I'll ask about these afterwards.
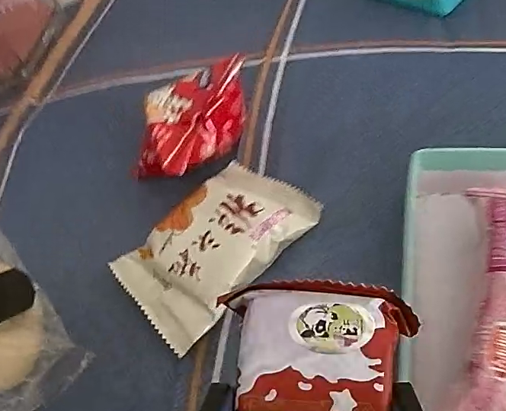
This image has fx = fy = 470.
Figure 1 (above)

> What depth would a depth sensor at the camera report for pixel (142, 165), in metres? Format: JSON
{"value_m": 0.261}
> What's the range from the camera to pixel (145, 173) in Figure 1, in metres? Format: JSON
{"value_m": 0.265}
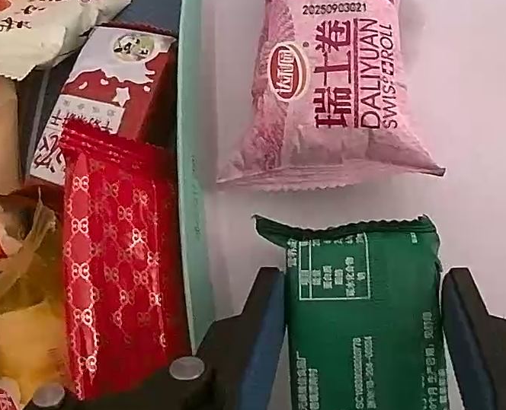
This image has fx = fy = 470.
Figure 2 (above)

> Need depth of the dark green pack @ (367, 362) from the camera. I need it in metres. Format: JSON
{"value_m": 0.111}
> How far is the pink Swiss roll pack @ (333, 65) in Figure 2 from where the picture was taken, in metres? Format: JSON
{"value_m": 0.126}
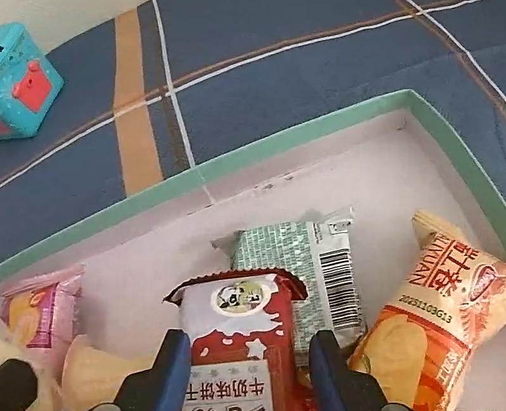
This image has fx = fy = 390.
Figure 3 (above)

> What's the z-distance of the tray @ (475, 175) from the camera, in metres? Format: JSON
{"value_m": 0.163}
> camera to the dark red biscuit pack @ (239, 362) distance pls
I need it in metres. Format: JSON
{"value_m": 0.119}
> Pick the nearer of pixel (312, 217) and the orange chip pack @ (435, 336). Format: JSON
{"value": "orange chip pack @ (435, 336)"}
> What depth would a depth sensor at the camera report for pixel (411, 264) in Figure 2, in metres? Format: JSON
{"value_m": 0.117}
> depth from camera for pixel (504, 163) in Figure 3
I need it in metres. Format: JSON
{"value_m": 0.186}
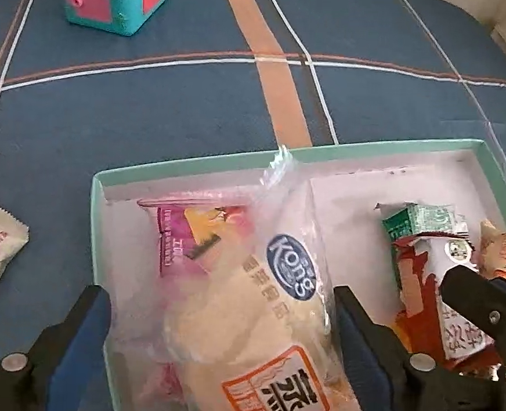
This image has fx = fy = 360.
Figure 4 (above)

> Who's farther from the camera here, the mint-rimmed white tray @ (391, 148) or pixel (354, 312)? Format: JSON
{"value": "mint-rimmed white tray @ (391, 148)"}
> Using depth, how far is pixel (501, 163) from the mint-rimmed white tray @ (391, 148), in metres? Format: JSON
{"value_m": 0.166}
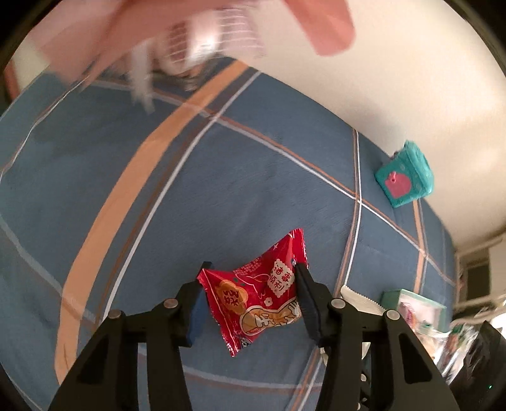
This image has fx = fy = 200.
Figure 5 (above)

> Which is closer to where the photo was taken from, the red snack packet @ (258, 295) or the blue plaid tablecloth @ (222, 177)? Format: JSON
{"value": "red snack packet"}
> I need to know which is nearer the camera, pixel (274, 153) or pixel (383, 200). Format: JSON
{"value": "pixel (274, 153)"}
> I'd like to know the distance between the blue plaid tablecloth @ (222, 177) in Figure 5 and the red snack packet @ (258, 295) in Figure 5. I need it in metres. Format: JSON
{"value_m": 0.110}
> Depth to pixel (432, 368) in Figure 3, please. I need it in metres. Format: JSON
{"value_m": 0.109}
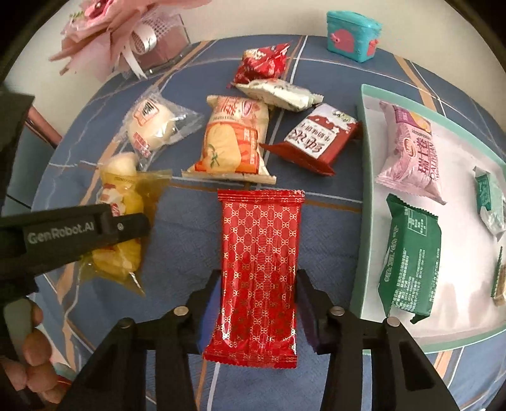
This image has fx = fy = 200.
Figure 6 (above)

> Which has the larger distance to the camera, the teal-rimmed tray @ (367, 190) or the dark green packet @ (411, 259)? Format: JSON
{"value": "teal-rimmed tray"}
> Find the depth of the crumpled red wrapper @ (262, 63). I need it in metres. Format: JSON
{"value_m": 0.156}
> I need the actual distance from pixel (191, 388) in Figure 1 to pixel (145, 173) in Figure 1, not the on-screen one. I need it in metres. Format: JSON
{"value_m": 0.126}
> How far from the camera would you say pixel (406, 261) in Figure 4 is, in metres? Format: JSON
{"value_m": 0.178}
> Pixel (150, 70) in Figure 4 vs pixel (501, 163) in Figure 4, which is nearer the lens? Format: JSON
{"value": "pixel (150, 70) in Figure 4"}
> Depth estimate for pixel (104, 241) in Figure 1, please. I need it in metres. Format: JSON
{"value_m": 0.253}
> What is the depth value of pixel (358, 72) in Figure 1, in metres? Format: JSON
{"value_m": 0.259}
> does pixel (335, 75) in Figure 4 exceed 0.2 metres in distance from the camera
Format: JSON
{"value": true}
